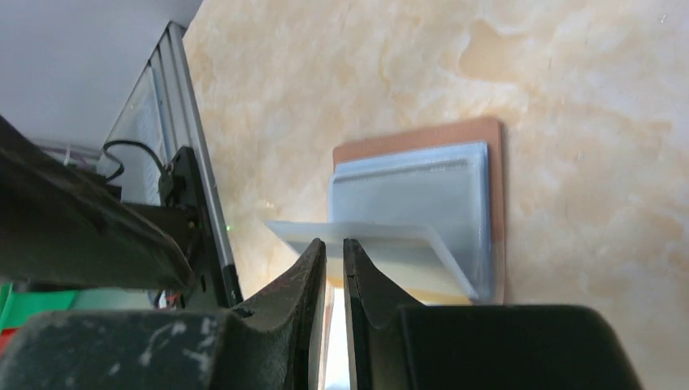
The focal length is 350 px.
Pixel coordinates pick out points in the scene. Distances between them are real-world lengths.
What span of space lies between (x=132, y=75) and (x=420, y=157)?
0.502m

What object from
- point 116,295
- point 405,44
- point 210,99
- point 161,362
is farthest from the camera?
point 116,295

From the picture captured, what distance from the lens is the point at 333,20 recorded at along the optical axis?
0.255 meters

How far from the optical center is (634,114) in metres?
0.133

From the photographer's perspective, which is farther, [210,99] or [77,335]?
[210,99]

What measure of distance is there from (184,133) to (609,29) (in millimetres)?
384

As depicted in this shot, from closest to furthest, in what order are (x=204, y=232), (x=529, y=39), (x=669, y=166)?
1. (x=669, y=166)
2. (x=529, y=39)
3. (x=204, y=232)

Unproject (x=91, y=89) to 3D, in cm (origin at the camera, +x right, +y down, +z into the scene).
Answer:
(-36.9, -15.7, 50.6)

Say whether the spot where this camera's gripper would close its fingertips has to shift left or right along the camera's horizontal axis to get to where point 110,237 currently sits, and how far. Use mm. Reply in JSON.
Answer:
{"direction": "left", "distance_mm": 45}

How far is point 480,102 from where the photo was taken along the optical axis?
174mm

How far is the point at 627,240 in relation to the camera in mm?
130

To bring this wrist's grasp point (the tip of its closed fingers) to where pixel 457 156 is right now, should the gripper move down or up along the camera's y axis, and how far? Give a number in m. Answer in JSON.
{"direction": "up", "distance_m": 0.041}

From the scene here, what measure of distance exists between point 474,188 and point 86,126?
618mm

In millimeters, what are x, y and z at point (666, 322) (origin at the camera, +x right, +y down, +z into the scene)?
(111, 43, 120)

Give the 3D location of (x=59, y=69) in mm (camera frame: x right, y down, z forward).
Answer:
(-384, -172, 468)

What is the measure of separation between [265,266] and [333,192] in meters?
0.092

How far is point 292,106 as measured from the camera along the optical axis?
273mm

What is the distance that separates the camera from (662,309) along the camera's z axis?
0.397ft

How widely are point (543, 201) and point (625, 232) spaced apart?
0.030 m

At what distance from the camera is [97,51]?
1.535 feet

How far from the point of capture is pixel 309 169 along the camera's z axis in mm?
250

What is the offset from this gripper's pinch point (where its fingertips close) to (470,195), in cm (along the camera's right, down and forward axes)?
(6.4, -2.1, 2.0)

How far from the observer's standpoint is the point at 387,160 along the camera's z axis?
0.670 ft

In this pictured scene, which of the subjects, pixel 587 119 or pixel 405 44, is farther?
pixel 405 44

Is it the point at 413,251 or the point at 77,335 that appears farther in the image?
the point at 413,251

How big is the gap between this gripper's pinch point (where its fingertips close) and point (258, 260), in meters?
0.146

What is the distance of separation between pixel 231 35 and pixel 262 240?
21.8 centimetres
